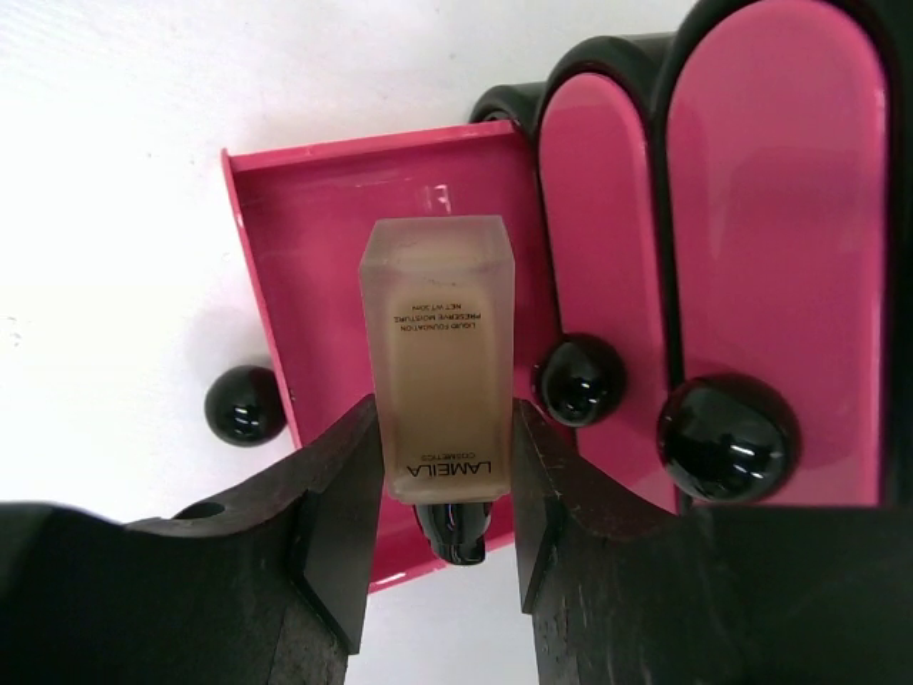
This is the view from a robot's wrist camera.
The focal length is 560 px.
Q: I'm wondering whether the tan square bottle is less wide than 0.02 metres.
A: no
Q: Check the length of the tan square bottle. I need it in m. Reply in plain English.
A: Lengthwise, the tan square bottle comes in at around 0.092 metres.
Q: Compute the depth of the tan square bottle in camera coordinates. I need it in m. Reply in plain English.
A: Seen from the camera, the tan square bottle lies at a depth of 0.121 metres.
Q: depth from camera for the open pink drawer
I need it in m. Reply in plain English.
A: The range from the camera to the open pink drawer is 0.220 metres.
